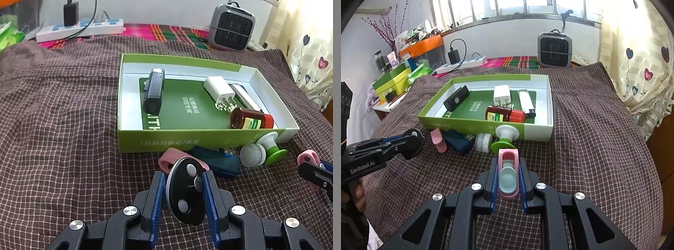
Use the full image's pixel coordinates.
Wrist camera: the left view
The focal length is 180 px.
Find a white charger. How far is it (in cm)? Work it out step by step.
Location: (219, 90)
Opposite edges: (209, 76), (229, 103)
Span in pixels = sqrt((229 - 209)^2 + (103 - 76)^2) = 34 px
True span: about 5.1 cm
Distance = focal length * true span / span in pixels = 180 * 5.1 / 34 = 27.0 cm
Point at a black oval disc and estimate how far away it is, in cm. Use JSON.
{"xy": [187, 194], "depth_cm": 10.8}
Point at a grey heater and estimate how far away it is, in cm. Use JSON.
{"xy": [232, 27], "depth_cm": 40.3}
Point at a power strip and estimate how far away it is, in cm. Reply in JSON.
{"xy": [80, 28], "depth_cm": 35.5}
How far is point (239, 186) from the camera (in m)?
0.178
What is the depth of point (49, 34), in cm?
32.6
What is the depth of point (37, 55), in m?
0.237
